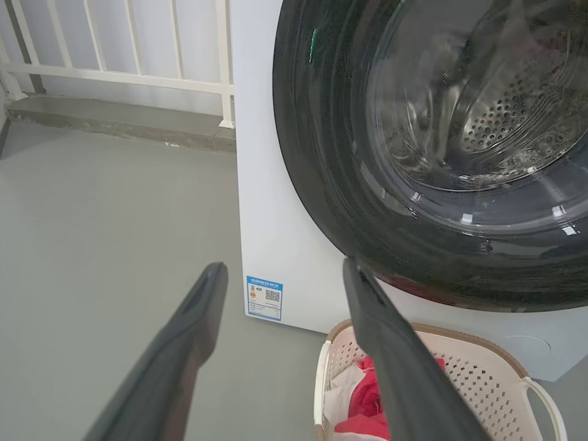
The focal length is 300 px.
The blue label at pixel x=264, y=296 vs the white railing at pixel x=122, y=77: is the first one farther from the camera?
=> Nope.
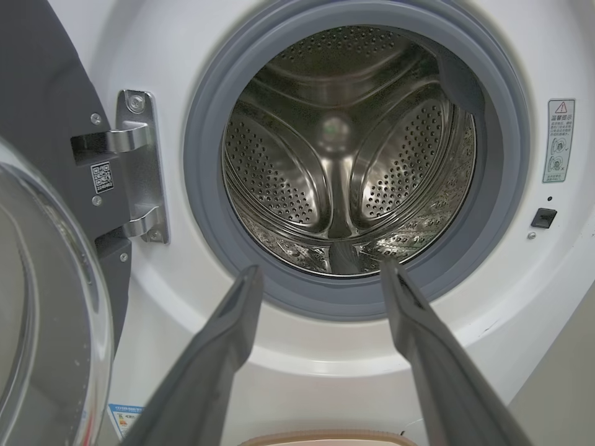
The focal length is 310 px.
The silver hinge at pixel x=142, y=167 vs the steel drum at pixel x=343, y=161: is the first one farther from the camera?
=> Nope.
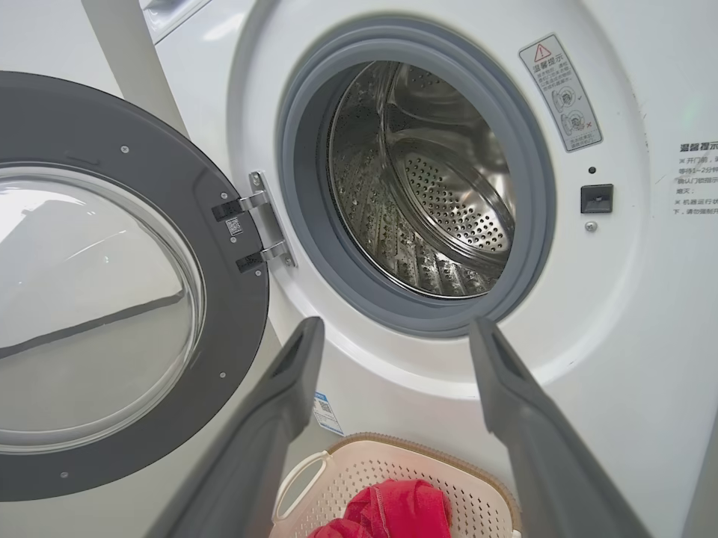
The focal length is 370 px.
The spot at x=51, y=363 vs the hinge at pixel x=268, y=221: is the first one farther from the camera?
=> Nope.
